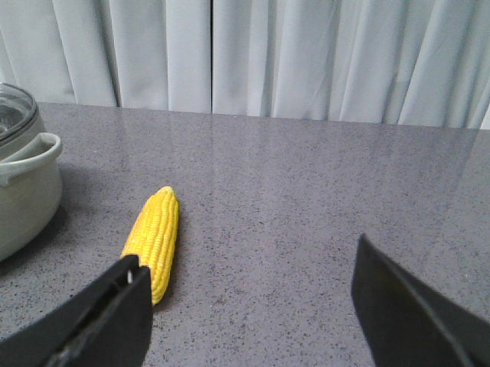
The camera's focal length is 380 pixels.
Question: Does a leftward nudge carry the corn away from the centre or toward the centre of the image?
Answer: away from the centre

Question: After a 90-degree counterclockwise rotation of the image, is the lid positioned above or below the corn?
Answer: below

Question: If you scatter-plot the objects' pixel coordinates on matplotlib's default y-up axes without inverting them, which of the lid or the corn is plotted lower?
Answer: the lid

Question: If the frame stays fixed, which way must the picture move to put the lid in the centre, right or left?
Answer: right

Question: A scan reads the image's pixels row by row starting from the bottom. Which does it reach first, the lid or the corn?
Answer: the corn

